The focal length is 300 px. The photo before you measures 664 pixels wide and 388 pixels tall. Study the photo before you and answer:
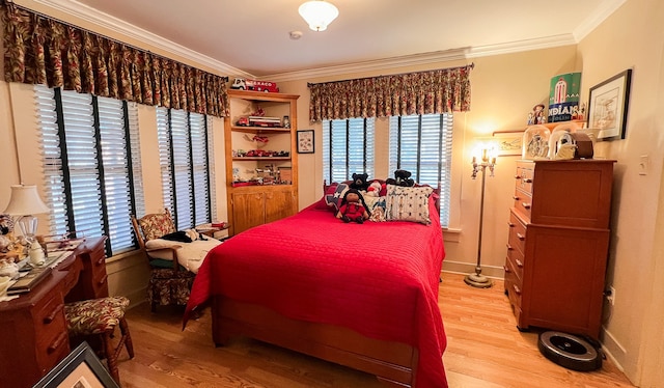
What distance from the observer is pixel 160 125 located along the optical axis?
3.15m

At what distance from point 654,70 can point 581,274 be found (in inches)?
56.1

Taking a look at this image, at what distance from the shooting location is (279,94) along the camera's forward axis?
4.10 m

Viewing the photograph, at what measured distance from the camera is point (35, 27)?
212 centimetres

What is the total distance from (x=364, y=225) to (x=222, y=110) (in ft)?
8.02

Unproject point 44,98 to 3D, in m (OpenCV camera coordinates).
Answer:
(-2.17, -0.72, 2.23)

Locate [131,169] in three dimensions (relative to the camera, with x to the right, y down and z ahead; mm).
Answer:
(-1953, -237, 2879)

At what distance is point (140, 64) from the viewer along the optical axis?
2848mm

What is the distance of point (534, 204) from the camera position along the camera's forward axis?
2314 millimetres

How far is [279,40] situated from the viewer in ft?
10.1

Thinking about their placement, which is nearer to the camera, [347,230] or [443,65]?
[347,230]

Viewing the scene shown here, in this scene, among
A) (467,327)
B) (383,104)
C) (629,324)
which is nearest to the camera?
(629,324)

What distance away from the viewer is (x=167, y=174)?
128 inches

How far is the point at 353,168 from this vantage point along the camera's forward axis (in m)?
4.07

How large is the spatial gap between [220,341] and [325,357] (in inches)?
34.6

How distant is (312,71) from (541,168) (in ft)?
9.80

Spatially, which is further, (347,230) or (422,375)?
(347,230)

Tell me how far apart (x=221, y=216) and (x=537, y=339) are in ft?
11.9

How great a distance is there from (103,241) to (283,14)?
2.33 m

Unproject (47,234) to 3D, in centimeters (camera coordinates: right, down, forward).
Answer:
(-219, 31, 227)

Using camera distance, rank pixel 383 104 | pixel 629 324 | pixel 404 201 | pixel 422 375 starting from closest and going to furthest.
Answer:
pixel 422 375 < pixel 629 324 < pixel 404 201 < pixel 383 104

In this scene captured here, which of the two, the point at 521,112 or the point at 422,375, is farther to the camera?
the point at 521,112

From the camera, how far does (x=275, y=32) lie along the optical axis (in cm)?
287
